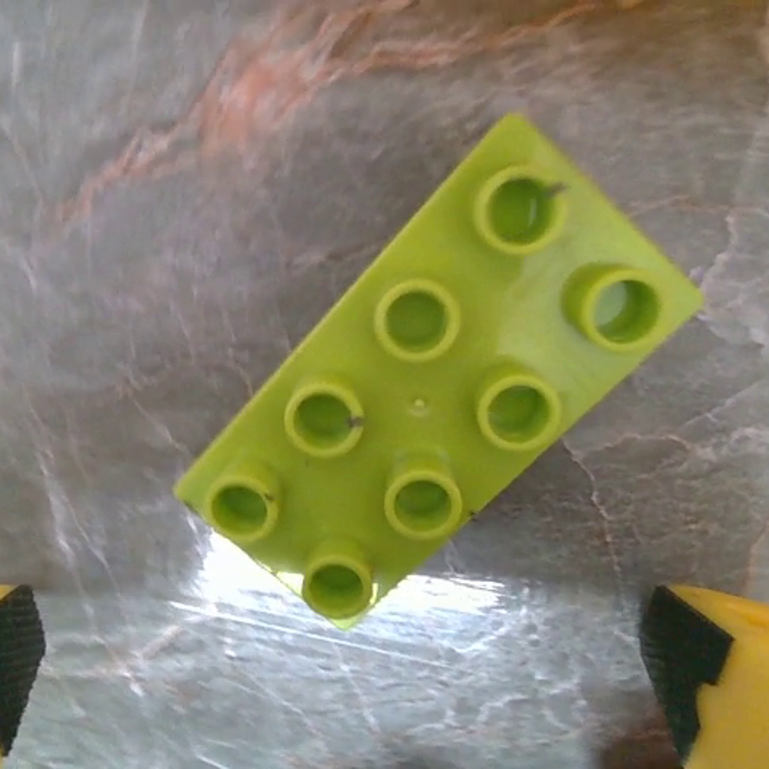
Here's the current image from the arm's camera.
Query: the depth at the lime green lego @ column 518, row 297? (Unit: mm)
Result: around 71 mm
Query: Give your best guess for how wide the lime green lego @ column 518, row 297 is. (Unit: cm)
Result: around 3 cm
